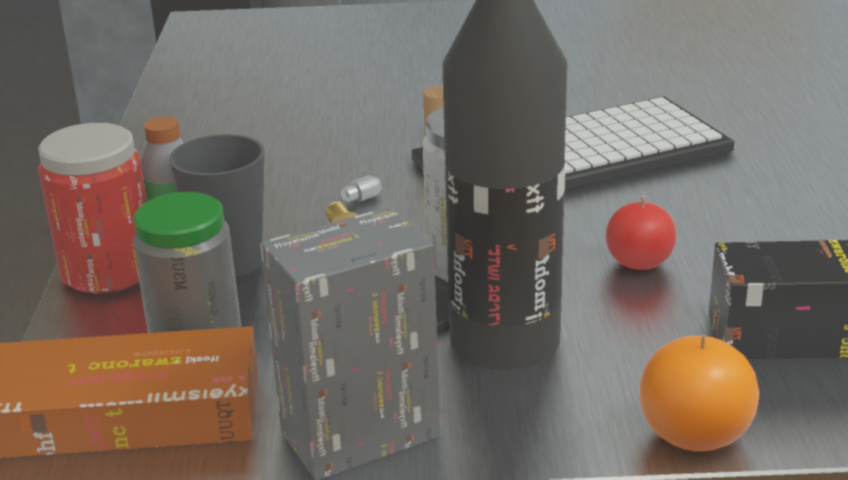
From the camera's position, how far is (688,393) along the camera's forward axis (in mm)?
834

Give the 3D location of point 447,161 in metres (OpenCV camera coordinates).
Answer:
(0.017, -0.057, 0.915)

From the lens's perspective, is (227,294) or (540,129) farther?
(227,294)

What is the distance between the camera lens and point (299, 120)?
1.391 metres

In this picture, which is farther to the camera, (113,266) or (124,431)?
(113,266)

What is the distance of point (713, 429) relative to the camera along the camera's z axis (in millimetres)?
836

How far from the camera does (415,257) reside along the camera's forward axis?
2.683 feet

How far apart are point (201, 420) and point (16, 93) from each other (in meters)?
2.966

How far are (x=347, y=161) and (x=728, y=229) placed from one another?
0.392 metres

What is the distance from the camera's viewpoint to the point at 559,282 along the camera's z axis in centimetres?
95.9

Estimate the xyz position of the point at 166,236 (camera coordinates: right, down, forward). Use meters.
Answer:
(-0.191, -0.003, 0.938)

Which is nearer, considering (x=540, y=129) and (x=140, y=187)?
(x=540, y=129)

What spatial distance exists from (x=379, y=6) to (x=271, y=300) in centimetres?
94.6

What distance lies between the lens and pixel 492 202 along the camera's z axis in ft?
2.944

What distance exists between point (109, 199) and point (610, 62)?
0.698m

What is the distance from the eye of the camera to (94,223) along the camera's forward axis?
41.12 inches

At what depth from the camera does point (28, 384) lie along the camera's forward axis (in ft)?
2.951
